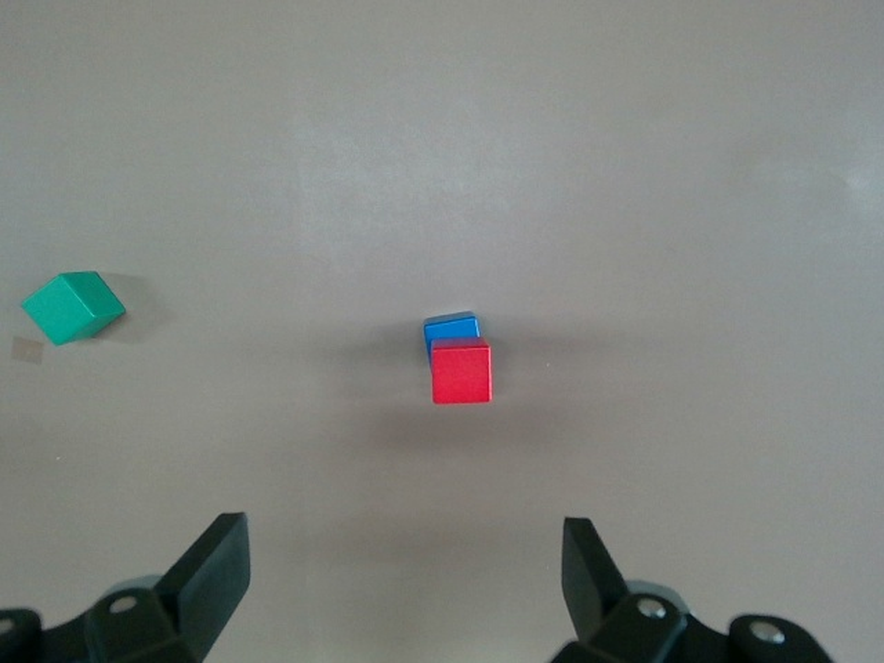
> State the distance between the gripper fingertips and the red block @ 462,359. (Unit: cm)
28.5 cm
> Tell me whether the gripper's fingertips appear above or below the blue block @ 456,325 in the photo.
below
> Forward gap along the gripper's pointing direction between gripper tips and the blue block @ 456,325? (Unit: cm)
33.3 cm
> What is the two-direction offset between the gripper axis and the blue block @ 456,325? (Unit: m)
0.024 m to the right and 0.029 m up
